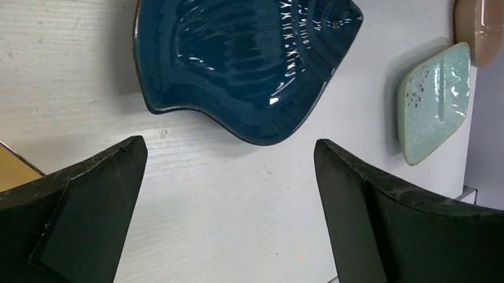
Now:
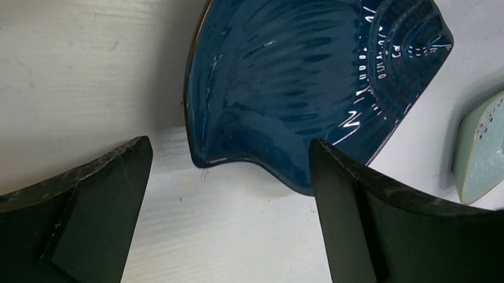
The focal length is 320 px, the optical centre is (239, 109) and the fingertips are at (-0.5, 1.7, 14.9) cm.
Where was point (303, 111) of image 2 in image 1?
[242, 72]
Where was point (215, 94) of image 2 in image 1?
[162, 58]
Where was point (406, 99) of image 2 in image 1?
[330, 63]
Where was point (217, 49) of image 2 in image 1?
[158, 22]
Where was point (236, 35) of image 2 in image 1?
[172, 12]
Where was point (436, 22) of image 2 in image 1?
out of view
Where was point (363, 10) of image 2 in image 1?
out of view
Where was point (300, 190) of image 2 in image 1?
[250, 140]
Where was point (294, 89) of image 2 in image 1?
[231, 57]
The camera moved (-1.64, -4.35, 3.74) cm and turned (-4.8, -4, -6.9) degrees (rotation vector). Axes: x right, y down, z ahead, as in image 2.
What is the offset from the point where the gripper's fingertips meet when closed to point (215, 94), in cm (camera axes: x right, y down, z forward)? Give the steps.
In image 1: (162, 58)
Lens distortion: small
With the camera's turn undone = (162, 58) rotated by (4.8, 4, 6.9) degrees = (192, 23)
Shift in y = 23 − 94 = -71 px
Pixels from centre = 23 − 109 = -86 px
Depth = (focal length × move down − pixels from centre × move ahead) ÷ shift = (320 × (-4.35) − (-86) × 3.74) ÷ (-71) = (-1392 − (-321.64)) ÷ (-71) = -1070.36 ÷ (-71) = 15.1 cm
Right of the camera = (x − centre x) × depth ÷ focal length = (215 − 239) × 15.1 ÷ 320 = -1.1 cm
Down from the camera = (y − centre y) × depth ÷ focal length = (94 − 109) × 15.1 ÷ 320 = -0.7 cm
Offset = (right, down, depth) − fingertips = (-1.1, -0.7, 15.1) − (-0.5, 1.7, 14.9) = (-0.6, -2.4, 0.2) cm
Between the fingers? no
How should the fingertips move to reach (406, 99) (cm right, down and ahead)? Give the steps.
In image 1: (330, 63)
Lens distortion: small
With the camera's turn undone = (330, 63) rotated by (4.8, 4, 6.9) degrees = (363, 47)
Shift in y = 47 − 99 = -52 px
Pixels from centre = 47 − 109 = -62 px
Depth = (focal length × move down − pixels from centre × move ahead) ÷ shift = (320 × (-4.35) − (-62) × 3.74) ÷ (-52) = (-1392 − (-231.88)) ÷ (-52) = -1160.12 ÷ (-52) = 22.3 cm
Right of the camera = (x − centre x) × depth ÷ focal length = (406 − 239) × 22.3 ÷ 320 = 11.6 cm
Down from the camera = (y − centre y) × depth ÷ focal length = (99 − 109) × 22.3 ÷ 320 = -0.7 cm
Offset = (right, down, depth) − fingertips = (11.6, -0.7, 22.3) − (-0.5, 1.7, 14.9) = (12.1, -2.4, 7.4) cm
Between the fingers? no
